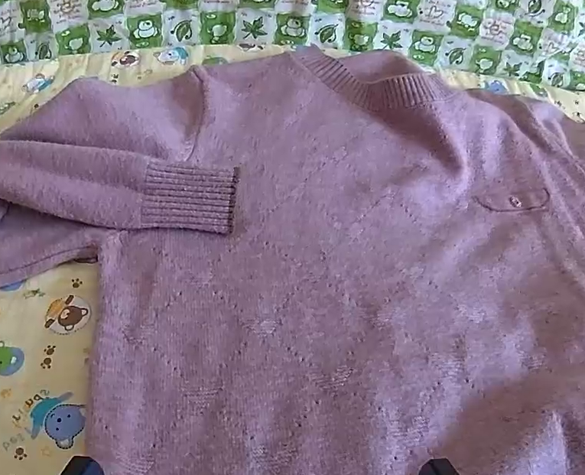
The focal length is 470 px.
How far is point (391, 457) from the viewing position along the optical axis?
0.685ft

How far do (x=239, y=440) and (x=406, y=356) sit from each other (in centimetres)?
10.4

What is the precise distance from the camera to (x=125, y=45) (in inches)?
20.44

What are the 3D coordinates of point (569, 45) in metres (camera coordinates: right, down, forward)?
(0.405, -0.305, 0.569)

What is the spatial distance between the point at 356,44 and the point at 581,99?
0.351 meters

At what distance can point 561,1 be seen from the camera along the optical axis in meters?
0.525

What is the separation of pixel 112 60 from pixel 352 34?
0.945 ft

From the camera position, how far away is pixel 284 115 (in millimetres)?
415

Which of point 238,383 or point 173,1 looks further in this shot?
point 173,1

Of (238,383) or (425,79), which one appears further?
(425,79)

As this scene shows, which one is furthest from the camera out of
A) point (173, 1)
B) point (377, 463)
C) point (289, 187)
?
point (173, 1)

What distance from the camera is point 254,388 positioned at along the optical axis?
0.233 metres

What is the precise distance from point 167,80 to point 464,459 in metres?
0.440

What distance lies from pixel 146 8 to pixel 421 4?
1.079 feet

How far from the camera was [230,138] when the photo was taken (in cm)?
40.1

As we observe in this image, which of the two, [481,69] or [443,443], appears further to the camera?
[481,69]

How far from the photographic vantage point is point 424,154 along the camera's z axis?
380 millimetres

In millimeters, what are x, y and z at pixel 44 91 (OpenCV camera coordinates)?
(-270, -177, 460)

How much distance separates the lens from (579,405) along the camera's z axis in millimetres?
222

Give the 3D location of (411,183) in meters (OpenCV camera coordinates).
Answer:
(0.092, -0.044, 0.358)

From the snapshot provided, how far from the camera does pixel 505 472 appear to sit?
0.651 feet

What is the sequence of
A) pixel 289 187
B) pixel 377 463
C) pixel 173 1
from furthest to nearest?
1. pixel 173 1
2. pixel 289 187
3. pixel 377 463

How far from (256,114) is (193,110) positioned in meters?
0.062
